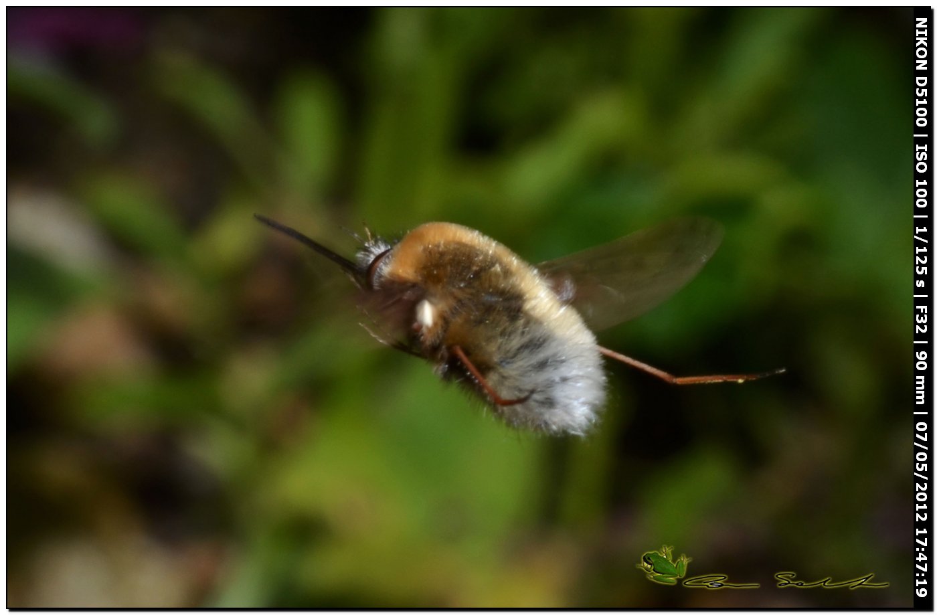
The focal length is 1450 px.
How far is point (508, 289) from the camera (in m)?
0.050
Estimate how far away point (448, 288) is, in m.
0.050
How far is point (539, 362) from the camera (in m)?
0.050
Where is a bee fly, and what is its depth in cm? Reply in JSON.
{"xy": [521, 311], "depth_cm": 5.0}
